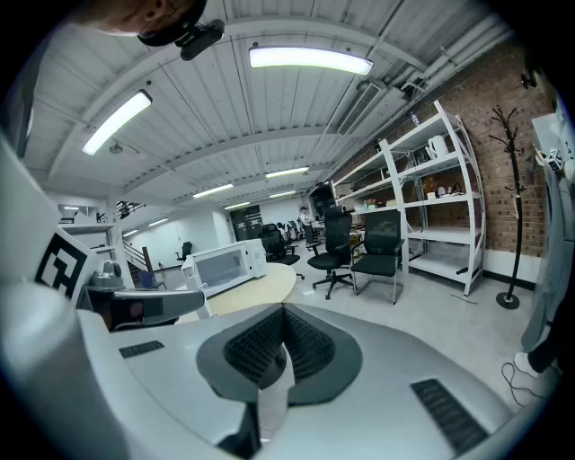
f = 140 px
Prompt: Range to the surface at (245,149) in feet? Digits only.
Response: 9.0

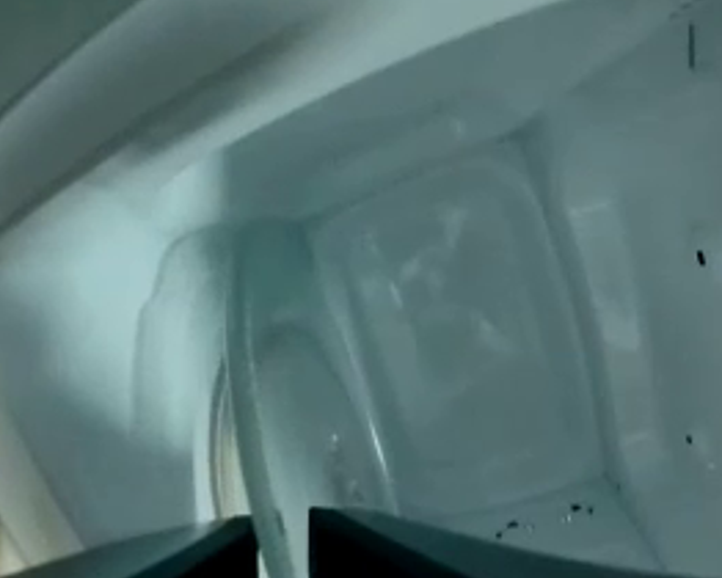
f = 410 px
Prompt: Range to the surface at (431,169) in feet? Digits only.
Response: 0.9

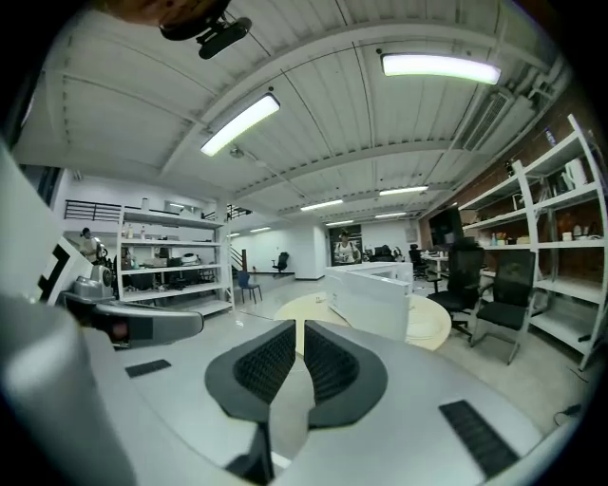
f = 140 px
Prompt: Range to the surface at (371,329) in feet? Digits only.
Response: 1.5

